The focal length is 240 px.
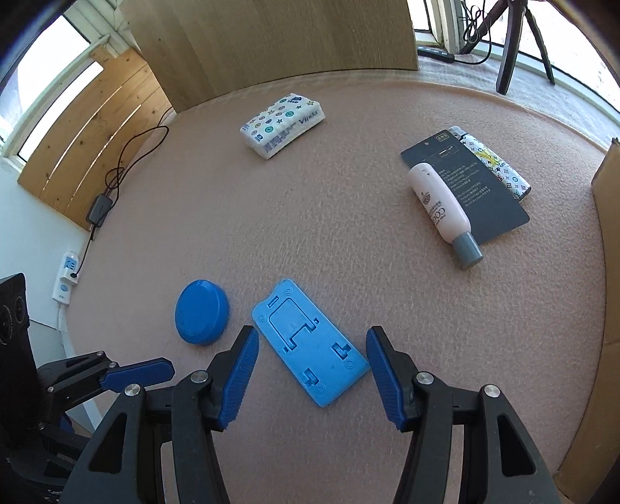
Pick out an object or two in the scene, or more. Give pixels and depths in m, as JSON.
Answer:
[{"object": "tissue pack", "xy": [282, 124], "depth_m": 0.189}, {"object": "lighter", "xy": [500, 170], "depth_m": 0.120}, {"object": "flat phone stand", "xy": [310, 345], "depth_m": 0.131}, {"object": "round tin", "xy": [202, 312], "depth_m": 0.157}, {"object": "small bottle", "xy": [440, 203], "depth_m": 0.121}, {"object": "card", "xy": [476, 190], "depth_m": 0.126}]

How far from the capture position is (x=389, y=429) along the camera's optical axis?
10.4 cm

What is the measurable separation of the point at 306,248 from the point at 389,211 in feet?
0.201

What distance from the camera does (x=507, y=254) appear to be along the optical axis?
4.41 inches

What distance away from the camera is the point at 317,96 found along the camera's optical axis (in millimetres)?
236

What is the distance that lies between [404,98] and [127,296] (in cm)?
38.5

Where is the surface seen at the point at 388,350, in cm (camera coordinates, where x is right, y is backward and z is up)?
(3.2, -9.3, -3.4)

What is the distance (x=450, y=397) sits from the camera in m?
0.062

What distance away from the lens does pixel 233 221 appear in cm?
19.7

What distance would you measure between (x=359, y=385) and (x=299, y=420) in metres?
0.042

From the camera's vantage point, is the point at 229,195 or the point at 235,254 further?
the point at 229,195

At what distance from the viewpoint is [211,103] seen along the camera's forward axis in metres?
0.365

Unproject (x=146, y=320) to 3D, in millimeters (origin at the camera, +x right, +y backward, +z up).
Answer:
(-167, -198, -52)

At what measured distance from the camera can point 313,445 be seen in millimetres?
113

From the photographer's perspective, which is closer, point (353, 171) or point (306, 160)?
point (353, 171)

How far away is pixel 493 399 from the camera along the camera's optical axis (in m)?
0.056

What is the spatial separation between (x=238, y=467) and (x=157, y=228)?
0.265 m

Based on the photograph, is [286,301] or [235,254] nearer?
[286,301]
